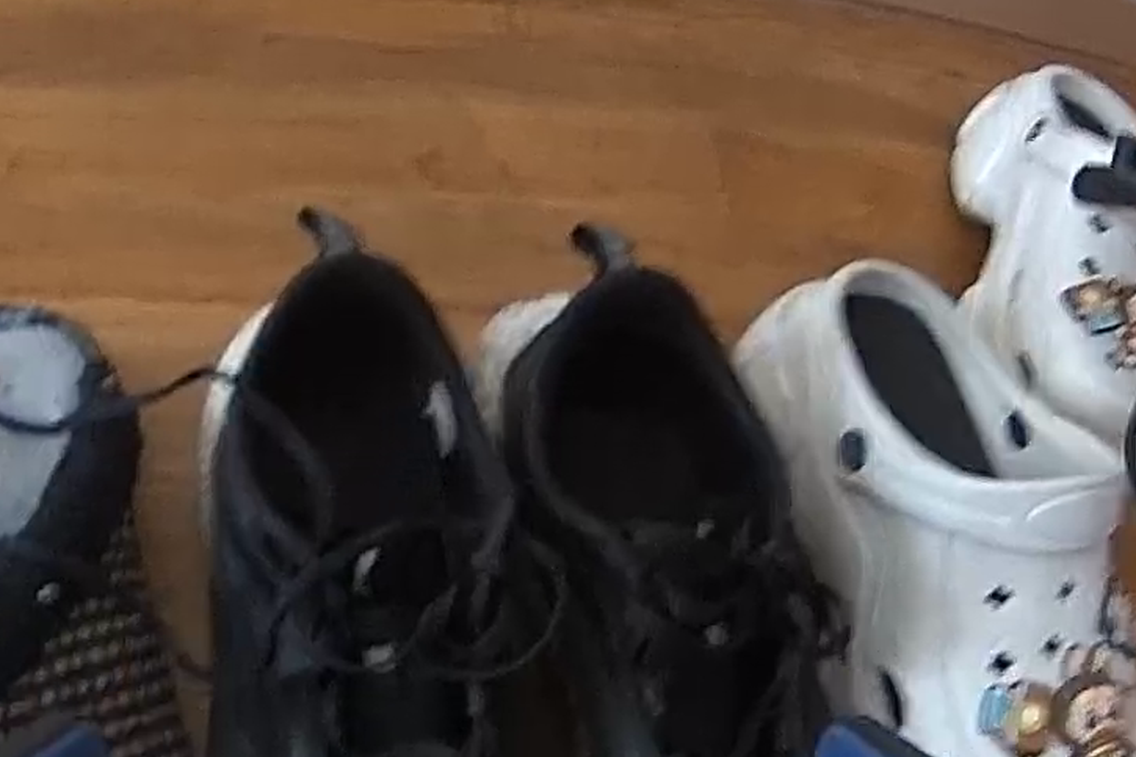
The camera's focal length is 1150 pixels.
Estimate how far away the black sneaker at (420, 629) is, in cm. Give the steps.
Physical size ≈ 9.7 cm
Edge pixels: (213, 639), (553, 623)
Apparent size = √((553 − 213)² + (639 − 623)²) = 340 px
Depth = focal length × physical size / apparent size = 1150 × 9.7 / 340 = 32.8 cm
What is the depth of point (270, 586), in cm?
31.3
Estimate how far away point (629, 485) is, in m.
0.344
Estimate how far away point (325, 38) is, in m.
0.510
